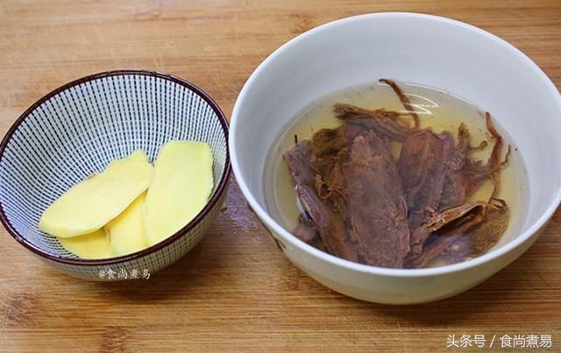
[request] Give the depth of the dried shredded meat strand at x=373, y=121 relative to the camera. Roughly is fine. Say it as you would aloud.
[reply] Fifty centimetres.
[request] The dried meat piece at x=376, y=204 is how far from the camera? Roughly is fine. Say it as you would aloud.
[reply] Forty-five centimetres.
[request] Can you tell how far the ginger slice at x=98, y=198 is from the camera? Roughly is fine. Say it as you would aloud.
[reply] Forty-eight centimetres.
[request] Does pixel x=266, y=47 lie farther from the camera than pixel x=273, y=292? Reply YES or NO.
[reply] YES.
